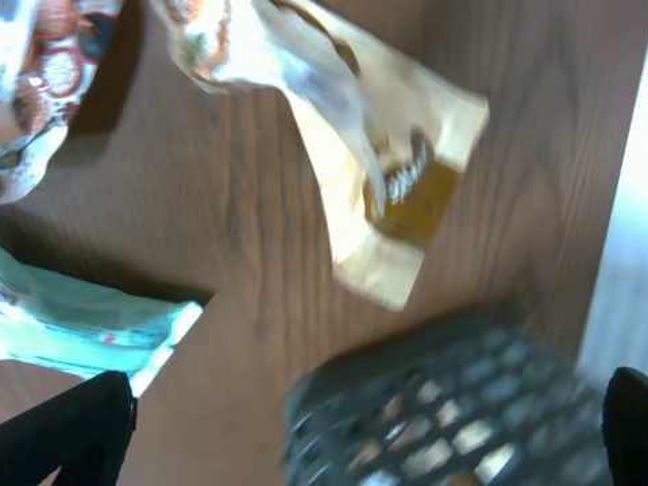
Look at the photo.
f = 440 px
Input: What is the depth value of the spot at pixel (587, 70)? Measure in cm.
Output: 32.7 cm.
Input: What is the depth value of the spot at pixel (485, 46)? Measure in cm.
Output: 28.8 cm.
Input: What is the depth value of the spot at pixel (371, 273)? Measure in cm.
Output: 26.1 cm.
